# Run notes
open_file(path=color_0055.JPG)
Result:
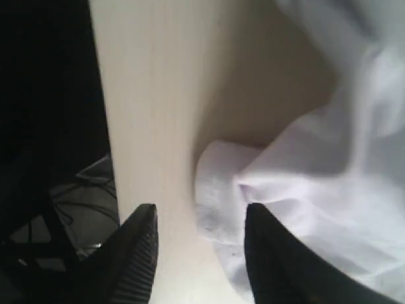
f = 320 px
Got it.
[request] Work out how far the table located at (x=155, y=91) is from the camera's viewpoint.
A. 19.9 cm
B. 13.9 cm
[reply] A. 19.9 cm
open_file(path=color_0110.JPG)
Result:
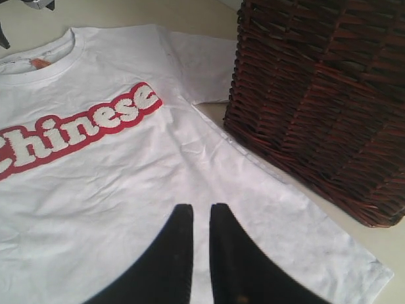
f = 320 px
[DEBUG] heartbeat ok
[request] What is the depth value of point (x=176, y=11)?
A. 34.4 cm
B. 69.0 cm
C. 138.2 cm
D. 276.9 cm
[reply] B. 69.0 cm
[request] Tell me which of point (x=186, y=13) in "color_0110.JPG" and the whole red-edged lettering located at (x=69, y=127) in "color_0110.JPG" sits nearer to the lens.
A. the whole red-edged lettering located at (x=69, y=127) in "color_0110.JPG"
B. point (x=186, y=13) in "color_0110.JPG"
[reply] A. the whole red-edged lettering located at (x=69, y=127) in "color_0110.JPG"
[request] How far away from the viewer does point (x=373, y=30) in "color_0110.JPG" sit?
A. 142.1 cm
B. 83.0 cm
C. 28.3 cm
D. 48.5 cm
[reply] C. 28.3 cm
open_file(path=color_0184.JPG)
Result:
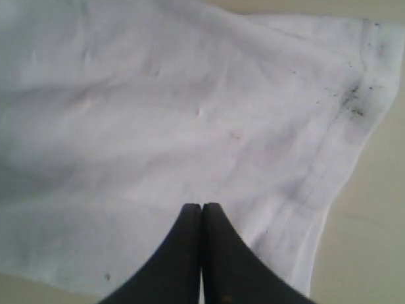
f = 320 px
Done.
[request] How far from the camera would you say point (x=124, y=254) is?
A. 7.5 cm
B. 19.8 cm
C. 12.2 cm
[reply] B. 19.8 cm
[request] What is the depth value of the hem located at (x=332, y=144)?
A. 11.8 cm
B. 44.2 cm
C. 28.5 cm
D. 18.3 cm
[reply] D. 18.3 cm
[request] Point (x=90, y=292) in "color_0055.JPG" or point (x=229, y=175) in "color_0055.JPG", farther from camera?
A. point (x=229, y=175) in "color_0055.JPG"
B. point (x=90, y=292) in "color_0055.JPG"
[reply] A. point (x=229, y=175) in "color_0055.JPG"
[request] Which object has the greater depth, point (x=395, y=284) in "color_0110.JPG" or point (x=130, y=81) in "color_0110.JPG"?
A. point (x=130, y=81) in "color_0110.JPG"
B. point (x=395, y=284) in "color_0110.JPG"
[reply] A. point (x=130, y=81) in "color_0110.JPG"
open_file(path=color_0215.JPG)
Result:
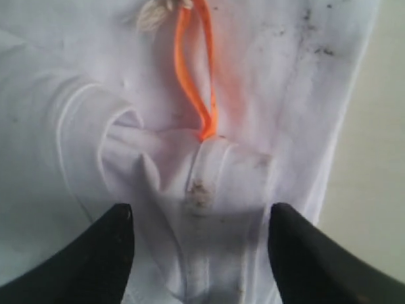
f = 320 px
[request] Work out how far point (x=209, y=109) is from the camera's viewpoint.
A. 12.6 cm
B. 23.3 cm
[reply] A. 12.6 cm
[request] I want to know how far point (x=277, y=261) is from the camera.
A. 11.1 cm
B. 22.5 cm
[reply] A. 11.1 cm
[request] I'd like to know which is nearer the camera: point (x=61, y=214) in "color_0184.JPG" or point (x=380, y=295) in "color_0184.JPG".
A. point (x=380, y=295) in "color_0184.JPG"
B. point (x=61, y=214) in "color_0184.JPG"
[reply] A. point (x=380, y=295) in "color_0184.JPG"
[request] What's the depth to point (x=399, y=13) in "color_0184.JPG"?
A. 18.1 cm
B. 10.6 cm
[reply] A. 18.1 cm
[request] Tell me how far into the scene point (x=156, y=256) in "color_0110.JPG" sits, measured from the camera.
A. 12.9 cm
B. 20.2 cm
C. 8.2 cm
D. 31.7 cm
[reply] C. 8.2 cm
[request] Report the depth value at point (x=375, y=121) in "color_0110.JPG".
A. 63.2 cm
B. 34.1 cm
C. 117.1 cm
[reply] B. 34.1 cm
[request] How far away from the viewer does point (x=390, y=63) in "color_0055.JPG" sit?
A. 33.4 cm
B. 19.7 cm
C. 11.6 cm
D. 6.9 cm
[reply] B. 19.7 cm
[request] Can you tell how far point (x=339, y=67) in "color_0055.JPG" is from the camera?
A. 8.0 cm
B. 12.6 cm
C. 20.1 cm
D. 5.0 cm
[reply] C. 20.1 cm
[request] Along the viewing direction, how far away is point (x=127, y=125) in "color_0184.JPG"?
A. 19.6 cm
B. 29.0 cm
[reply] A. 19.6 cm
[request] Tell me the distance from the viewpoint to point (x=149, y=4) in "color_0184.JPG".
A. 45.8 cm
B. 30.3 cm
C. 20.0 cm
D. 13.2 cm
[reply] C. 20.0 cm
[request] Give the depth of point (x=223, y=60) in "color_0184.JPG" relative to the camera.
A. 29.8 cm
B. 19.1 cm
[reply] B. 19.1 cm
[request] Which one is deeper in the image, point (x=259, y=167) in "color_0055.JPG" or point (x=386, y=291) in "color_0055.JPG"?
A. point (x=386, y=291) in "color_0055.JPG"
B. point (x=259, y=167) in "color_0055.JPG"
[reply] A. point (x=386, y=291) in "color_0055.JPG"
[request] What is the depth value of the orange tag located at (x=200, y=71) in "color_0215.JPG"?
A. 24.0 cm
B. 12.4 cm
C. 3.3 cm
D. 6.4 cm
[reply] B. 12.4 cm
